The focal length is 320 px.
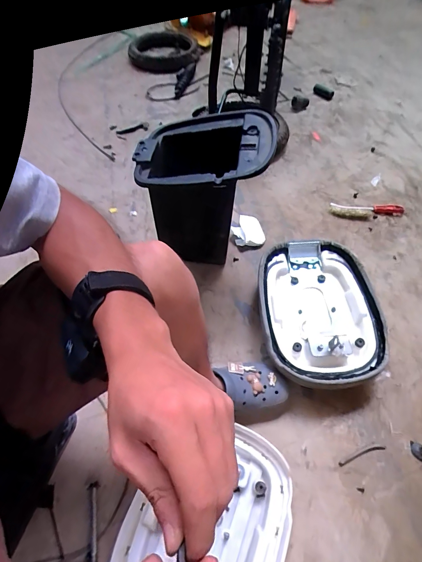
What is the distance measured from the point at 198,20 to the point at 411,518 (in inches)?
74.78

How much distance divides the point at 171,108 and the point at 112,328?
1.208m

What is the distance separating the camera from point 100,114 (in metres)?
1.256

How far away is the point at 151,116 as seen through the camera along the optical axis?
1.228m

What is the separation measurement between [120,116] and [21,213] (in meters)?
1.095

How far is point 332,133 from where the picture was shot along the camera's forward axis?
114.6 cm

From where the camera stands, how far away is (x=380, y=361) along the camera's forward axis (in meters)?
0.688

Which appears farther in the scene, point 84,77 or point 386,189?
point 84,77

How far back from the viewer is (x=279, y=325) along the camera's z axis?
0.737 meters

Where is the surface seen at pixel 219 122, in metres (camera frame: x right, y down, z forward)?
(0.018, -0.354, 0.717)

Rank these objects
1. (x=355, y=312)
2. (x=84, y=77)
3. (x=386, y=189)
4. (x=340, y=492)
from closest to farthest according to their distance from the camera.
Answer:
(x=340, y=492), (x=355, y=312), (x=386, y=189), (x=84, y=77)

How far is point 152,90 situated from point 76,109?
309mm

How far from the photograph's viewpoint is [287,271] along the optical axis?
81.1 cm

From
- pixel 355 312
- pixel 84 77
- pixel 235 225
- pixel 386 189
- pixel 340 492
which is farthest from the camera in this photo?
pixel 84 77

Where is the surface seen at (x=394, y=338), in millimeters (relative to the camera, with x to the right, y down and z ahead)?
(447, 139, 785)

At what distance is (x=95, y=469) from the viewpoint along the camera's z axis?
643 mm

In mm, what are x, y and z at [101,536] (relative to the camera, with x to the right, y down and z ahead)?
(-197, 459, 579)

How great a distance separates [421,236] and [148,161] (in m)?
0.827

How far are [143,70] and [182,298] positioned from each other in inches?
54.54

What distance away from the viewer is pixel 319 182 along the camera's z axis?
1.028 metres

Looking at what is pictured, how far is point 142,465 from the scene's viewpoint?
192mm

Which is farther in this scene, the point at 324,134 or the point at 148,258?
the point at 324,134

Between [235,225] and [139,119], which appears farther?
[139,119]
